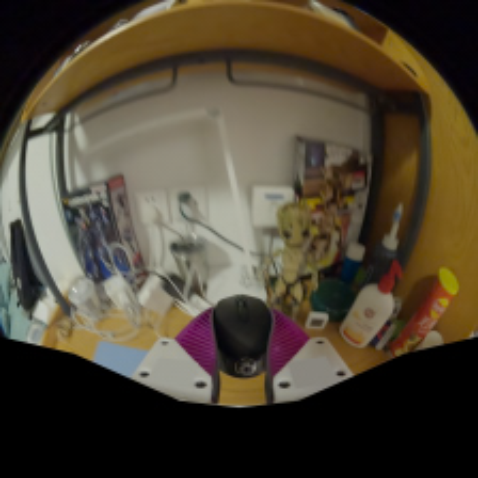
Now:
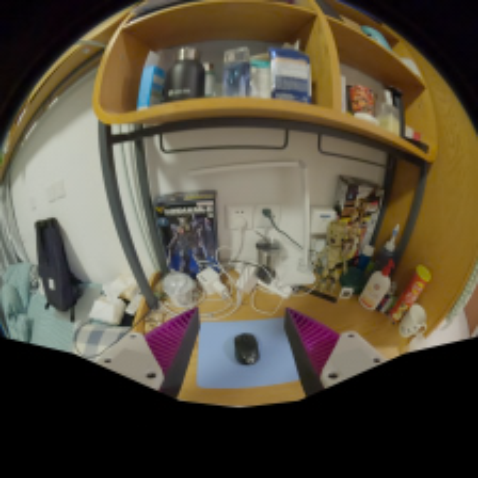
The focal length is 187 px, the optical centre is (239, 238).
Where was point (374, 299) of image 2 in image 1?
[365, 333]
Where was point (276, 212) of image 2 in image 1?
[199, 197]
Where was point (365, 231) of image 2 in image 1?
[349, 221]
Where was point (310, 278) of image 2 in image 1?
[257, 295]
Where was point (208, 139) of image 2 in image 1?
[113, 115]
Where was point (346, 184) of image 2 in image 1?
[304, 143]
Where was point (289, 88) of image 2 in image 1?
out of view
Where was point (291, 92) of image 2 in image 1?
out of view
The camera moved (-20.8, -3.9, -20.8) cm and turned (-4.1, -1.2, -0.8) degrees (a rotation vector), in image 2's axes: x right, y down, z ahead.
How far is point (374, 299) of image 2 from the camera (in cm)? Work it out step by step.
Match in image 1: (365, 333)
Lens distortion: too large to triangulate
Estimated depth ~ 47.4 cm
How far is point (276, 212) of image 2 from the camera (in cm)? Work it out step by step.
Match in image 1: (199, 197)
Lens distortion: small
Without the rotation = (199, 197) rotated by (4.1, 1.2, 0.8) degrees = (203, 182)
Disparity in x = 203 - 276 = -73 px
Pixels from centre = 203 - 239 = -36 px
Depth = (focal length * move right - pixels from centre * move ahead) / disparity = (187 * (-20.8) - (-36) * (-20.8)) / (-73) = (-3889.6 - 748.8) / (-73) = -4638.4 / (-73) = 63.5 cm
